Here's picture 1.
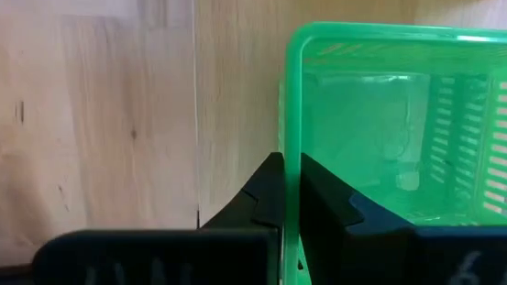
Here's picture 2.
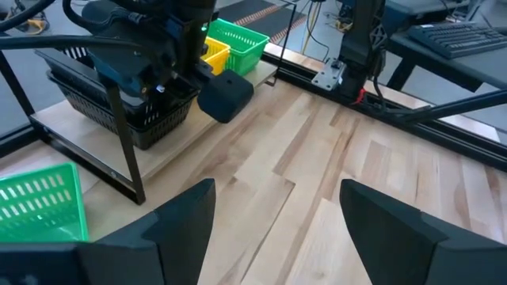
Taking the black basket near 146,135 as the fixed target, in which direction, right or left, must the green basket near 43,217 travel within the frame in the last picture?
right
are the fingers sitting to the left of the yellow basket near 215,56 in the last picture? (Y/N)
N
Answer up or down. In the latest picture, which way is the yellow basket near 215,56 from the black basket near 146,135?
up
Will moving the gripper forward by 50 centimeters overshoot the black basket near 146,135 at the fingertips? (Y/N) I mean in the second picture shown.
Y
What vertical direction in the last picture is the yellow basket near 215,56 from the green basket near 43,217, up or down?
up
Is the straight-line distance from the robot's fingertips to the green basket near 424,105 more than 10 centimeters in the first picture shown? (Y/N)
Y
